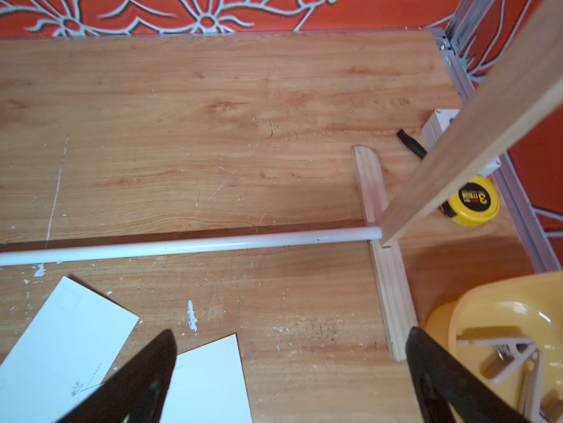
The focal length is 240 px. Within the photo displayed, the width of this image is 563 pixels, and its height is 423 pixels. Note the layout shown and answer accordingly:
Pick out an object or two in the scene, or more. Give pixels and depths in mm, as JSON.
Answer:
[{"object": "yellow tape measure", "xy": [471, 199], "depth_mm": 254}]

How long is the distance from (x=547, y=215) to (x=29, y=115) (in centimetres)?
74.0

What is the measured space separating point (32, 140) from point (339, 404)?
47.6 cm

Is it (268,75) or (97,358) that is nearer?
(97,358)

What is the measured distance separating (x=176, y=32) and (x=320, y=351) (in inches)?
20.93

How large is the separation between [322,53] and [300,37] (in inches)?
2.01

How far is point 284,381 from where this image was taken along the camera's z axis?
223 mm

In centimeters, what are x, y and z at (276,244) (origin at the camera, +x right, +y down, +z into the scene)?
(-0.5, 3.2, 25.0)

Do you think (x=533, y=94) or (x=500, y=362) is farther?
(x=500, y=362)

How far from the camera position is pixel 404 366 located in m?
0.223

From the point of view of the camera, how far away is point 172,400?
0.221m

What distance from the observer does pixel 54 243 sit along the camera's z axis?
280 mm

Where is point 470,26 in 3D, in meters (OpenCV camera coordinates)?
(0.334, -0.304, 0.393)

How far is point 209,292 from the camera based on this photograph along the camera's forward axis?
25.5 cm

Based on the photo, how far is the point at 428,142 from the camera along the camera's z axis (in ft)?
1.010

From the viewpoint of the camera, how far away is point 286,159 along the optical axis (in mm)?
312

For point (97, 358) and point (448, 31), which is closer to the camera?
point (97, 358)

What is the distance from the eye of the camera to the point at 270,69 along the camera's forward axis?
374 millimetres
